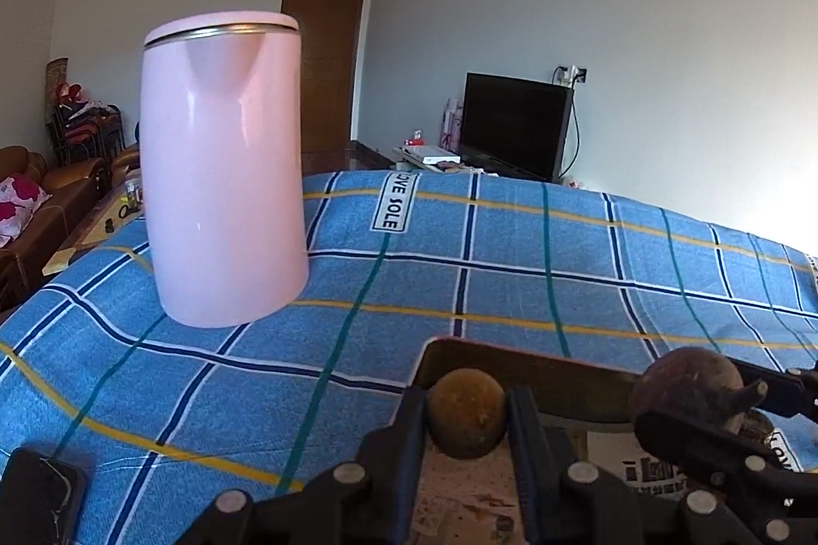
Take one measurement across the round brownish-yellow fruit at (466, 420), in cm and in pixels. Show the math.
True size ~ 2.7 cm
Opposite edges: (466, 368), (466, 459)
Apparent size = 459 - 368 = 91 px
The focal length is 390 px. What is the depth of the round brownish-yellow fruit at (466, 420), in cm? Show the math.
Depth = focal length * true size / apparent size = 390 * 2.7 / 91 = 11.6 cm
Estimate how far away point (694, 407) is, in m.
0.119
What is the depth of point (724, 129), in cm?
104.9
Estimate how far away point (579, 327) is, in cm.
30.5
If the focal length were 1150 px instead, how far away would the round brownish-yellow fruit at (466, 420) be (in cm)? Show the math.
Depth = focal length * true size / apparent size = 1150 * 2.7 / 91 = 34.1 cm
